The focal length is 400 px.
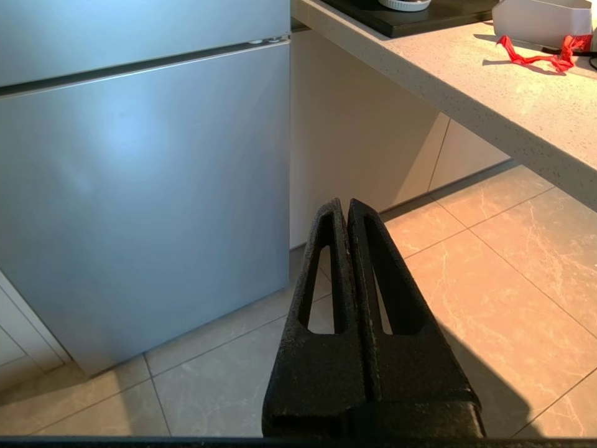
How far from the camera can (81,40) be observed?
60.5 cm

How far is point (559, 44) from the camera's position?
625 mm

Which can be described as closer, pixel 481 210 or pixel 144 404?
pixel 144 404

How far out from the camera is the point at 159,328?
1126mm

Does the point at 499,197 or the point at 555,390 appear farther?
the point at 499,197

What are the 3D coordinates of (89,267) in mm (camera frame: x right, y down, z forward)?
(-445, 93, 872)

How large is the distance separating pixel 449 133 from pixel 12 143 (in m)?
1.24

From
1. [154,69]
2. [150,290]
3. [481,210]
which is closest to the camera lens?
[154,69]

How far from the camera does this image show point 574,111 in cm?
49.1

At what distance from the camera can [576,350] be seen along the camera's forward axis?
122.7 centimetres

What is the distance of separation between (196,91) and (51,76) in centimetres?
22.6

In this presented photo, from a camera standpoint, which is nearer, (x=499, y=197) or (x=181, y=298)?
(x=181, y=298)

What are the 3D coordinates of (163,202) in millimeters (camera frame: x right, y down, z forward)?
(-286, -45, 864)

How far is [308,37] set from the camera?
87.8cm

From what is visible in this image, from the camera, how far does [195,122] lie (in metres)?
0.79

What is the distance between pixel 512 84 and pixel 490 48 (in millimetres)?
124

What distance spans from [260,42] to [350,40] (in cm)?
17.9

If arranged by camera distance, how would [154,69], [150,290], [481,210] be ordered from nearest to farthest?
[154,69]
[150,290]
[481,210]

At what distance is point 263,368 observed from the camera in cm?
115.5

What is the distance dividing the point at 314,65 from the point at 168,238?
518 millimetres

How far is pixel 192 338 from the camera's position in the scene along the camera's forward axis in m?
1.22

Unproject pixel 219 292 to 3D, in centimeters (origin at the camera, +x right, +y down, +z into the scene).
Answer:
(-22.8, 19.6, 116.3)

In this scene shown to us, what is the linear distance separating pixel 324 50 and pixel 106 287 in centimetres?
73.4
